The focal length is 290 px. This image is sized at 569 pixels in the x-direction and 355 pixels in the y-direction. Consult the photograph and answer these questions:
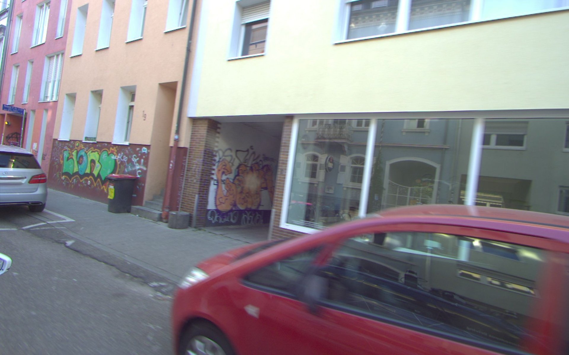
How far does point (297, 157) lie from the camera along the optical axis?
6.41 m

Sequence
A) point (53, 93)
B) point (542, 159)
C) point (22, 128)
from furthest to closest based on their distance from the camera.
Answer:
point (22, 128) → point (53, 93) → point (542, 159)

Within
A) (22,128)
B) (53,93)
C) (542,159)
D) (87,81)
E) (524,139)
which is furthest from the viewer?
(22,128)

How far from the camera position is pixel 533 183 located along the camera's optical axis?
8.45 meters

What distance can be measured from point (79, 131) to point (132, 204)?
4.45 meters

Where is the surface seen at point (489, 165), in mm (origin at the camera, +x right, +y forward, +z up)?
(6303, 9052, 604)

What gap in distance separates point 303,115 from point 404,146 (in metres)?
4.73

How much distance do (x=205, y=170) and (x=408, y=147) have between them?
20.8ft

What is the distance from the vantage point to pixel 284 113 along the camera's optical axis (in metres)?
6.22

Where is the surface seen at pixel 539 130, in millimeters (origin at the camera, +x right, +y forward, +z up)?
(5057, 5826, 1057)

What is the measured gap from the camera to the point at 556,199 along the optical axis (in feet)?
23.1

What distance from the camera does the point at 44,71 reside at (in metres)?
13.6

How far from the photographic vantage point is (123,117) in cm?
983

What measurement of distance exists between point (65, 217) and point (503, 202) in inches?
472

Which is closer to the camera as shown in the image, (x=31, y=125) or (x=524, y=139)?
(x=524, y=139)

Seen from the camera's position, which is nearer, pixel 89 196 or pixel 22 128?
pixel 89 196

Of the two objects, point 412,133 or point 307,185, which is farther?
point 412,133

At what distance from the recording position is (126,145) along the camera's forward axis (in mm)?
9161

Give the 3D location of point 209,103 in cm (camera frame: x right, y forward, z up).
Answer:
(-193, 741, 199)

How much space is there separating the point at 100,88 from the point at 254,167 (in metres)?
6.24

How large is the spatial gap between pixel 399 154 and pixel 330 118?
5.57 metres

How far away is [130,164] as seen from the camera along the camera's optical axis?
9.04 metres

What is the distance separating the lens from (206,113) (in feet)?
24.3
